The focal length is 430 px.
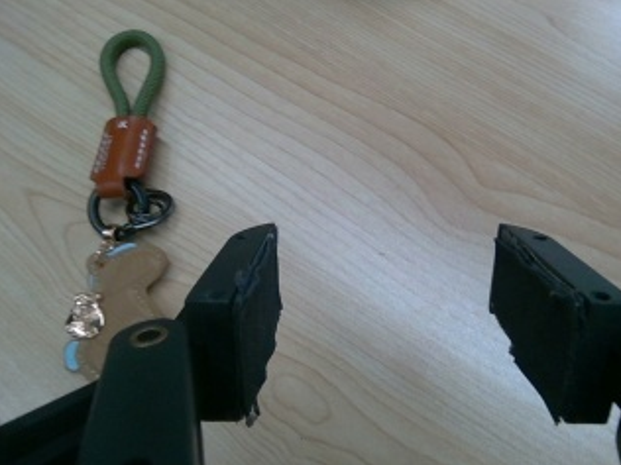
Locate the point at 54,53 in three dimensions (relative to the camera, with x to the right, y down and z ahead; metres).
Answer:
(-0.139, -0.098, 0.245)

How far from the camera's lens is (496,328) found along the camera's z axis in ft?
0.543

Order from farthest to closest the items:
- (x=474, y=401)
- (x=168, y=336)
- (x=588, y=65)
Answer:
(x=588, y=65)
(x=474, y=401)
(x=168, y=336)

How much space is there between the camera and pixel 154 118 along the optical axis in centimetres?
22.1

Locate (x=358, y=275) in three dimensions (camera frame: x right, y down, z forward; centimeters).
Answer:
(2.1, 1.8, 18.0)

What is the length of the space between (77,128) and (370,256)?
0.161m

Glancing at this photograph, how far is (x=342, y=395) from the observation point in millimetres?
164

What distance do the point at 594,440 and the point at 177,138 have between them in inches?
8.64

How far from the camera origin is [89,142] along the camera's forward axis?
0.221 meters

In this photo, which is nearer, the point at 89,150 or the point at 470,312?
the point at 470,312

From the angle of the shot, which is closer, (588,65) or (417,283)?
(417,283)

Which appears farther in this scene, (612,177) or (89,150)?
(89,150)

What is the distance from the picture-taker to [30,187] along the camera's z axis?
215mm

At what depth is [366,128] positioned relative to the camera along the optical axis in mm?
205

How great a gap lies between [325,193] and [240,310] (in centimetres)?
12.9

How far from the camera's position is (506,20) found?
0.220 m

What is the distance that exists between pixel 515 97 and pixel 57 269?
0.748 feet

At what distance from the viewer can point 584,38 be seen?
0.210m

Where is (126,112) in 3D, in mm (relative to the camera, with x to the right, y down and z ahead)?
(-88, -58, 214)

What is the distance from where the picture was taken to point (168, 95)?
0.741 feet

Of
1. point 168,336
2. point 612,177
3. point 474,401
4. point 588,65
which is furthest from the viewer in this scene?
point 588,65

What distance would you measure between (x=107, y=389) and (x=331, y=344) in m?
0.120

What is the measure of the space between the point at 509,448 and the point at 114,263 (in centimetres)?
17.3
